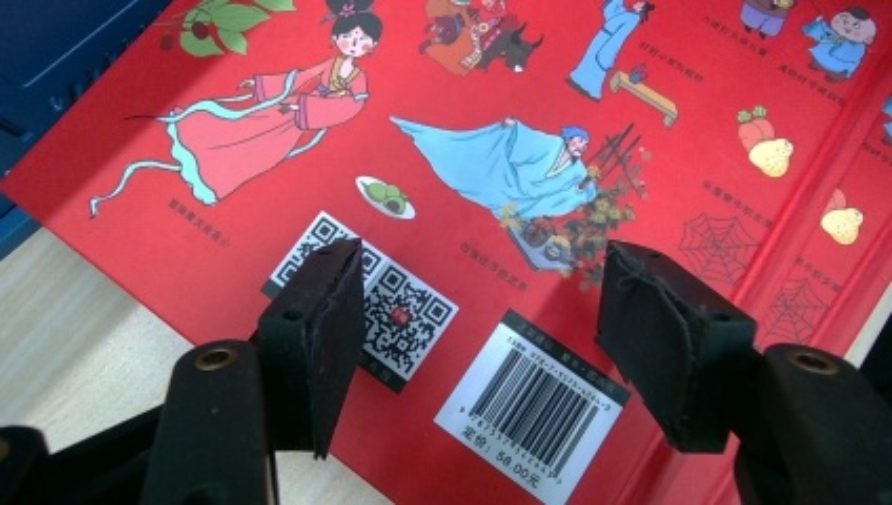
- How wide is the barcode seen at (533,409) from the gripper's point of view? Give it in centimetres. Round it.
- 2cm
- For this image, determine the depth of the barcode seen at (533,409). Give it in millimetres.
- 103mm
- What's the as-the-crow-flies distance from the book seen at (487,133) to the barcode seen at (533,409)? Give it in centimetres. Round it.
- 7cm
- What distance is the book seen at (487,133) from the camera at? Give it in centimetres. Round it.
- 12cm
